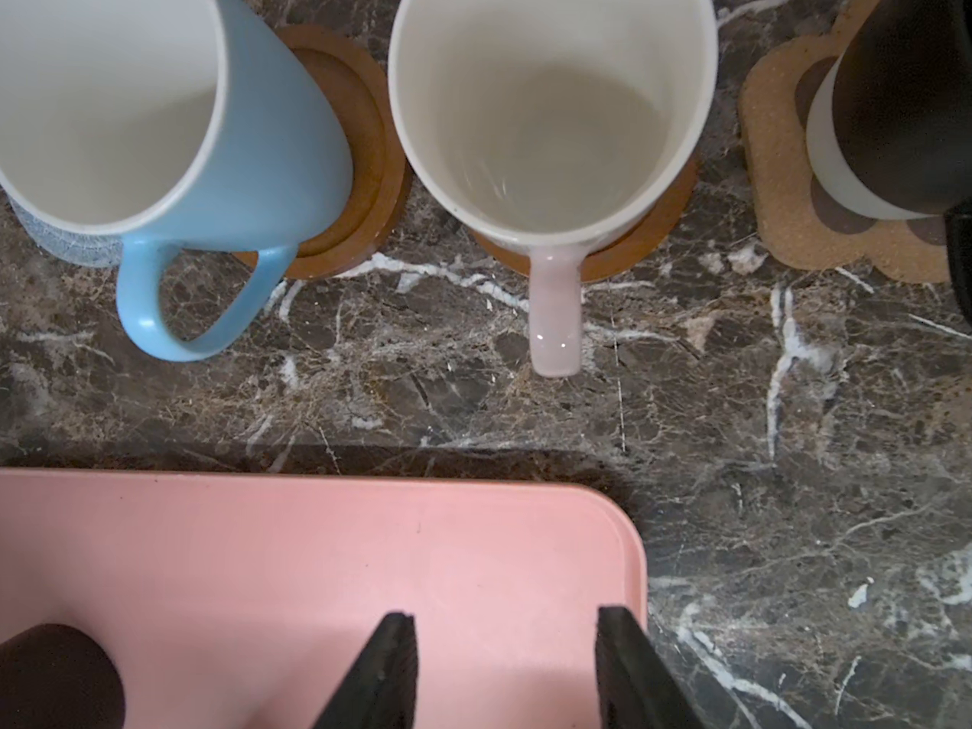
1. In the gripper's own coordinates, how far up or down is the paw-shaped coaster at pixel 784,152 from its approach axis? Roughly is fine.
Up 6 cm.
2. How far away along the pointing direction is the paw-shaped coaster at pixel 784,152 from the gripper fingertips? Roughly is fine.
17 cm.
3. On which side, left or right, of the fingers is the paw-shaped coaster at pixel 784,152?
Right.
